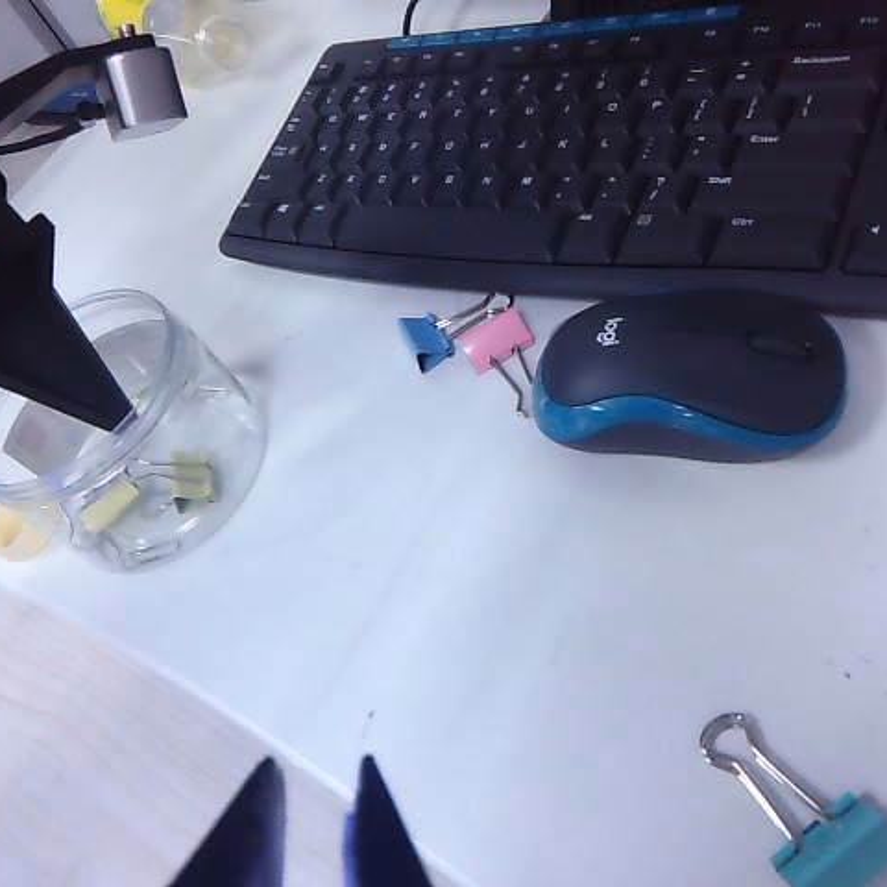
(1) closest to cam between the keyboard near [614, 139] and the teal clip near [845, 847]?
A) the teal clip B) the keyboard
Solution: A)
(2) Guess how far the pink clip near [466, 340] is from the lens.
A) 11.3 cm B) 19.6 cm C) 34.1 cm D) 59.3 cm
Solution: C)
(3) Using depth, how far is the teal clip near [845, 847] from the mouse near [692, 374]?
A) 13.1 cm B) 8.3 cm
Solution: A)
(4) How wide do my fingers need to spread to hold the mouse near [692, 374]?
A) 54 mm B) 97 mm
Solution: A)
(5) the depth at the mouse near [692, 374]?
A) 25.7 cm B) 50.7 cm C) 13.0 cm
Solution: A)
